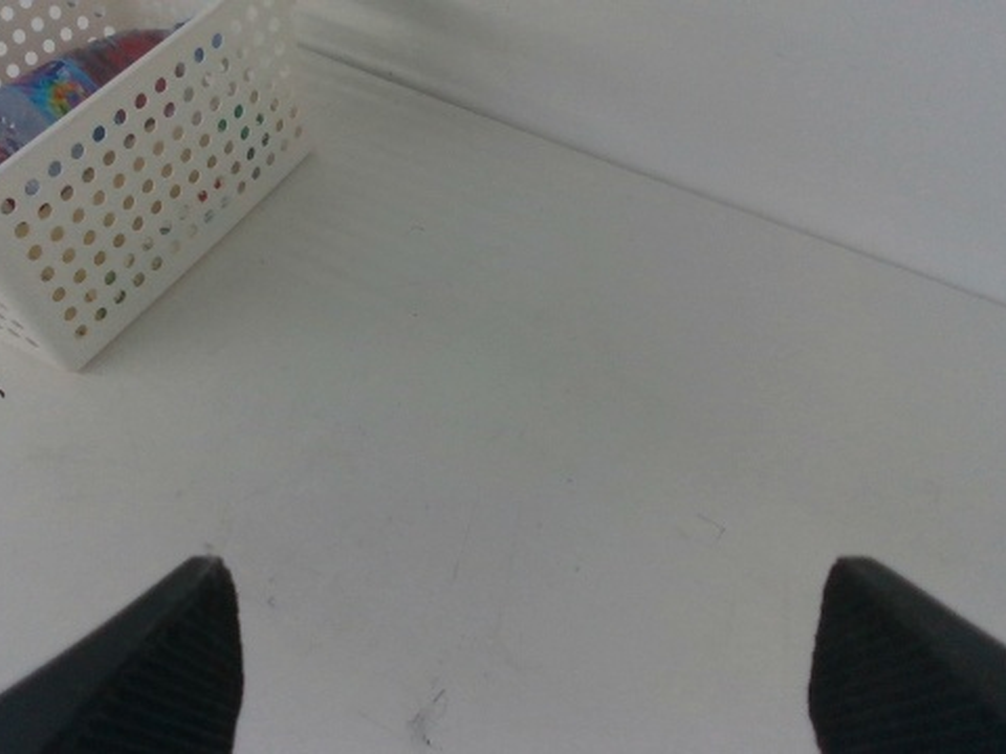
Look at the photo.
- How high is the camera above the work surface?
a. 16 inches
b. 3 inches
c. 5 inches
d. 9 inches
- a
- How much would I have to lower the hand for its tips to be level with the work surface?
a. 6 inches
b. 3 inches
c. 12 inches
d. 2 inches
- c
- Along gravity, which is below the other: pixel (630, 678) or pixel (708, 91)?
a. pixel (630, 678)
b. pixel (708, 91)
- a
